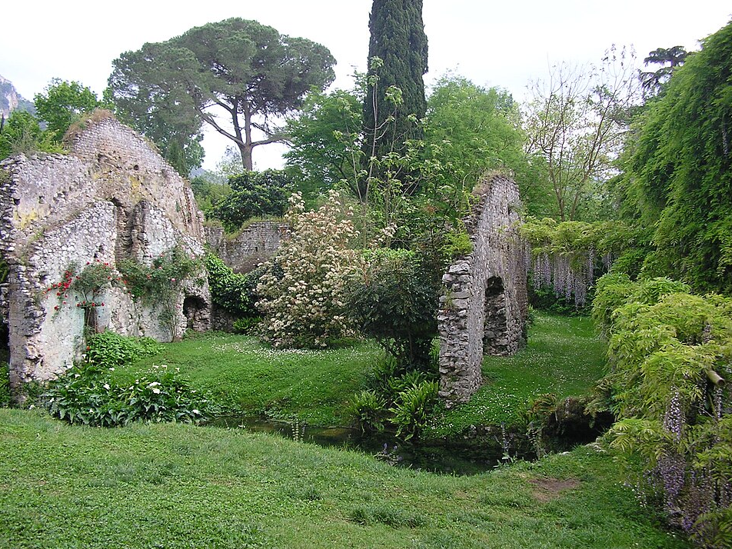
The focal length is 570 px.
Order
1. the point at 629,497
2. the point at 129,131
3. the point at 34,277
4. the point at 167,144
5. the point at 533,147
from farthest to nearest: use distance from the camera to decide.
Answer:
the point at 167,144 → the point at 533,147 → the point at 129,131 → the point at 34,277 → the point at 629,497

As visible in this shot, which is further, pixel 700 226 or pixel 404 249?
pixel 404 249

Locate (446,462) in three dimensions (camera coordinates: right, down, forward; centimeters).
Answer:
(121, 282, 861)

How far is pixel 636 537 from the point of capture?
5.23m

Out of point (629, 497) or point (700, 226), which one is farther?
point (700, 226)

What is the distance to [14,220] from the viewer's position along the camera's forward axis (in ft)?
38.6

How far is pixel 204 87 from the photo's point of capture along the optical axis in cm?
2989

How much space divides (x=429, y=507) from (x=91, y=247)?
10.2 meters

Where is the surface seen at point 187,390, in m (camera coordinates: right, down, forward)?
(-3.47, 2.25, 11.14)

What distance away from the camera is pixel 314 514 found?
5602mm

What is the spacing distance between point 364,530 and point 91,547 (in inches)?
90.4

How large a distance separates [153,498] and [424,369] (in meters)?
6.66

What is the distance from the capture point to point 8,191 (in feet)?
38.7

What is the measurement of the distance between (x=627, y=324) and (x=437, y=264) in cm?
545

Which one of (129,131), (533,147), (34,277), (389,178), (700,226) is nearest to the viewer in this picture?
(700,226)

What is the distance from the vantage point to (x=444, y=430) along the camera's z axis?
9.64 metres

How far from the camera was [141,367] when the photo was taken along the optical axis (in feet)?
40.6

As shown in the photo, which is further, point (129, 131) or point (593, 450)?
point (129, 131)

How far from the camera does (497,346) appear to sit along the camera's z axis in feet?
44.0

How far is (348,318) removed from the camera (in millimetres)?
13225

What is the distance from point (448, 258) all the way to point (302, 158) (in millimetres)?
16722

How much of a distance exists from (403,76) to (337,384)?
47.5 ft

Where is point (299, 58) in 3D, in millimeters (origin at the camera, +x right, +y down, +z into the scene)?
(-3729, -12100, 32204)
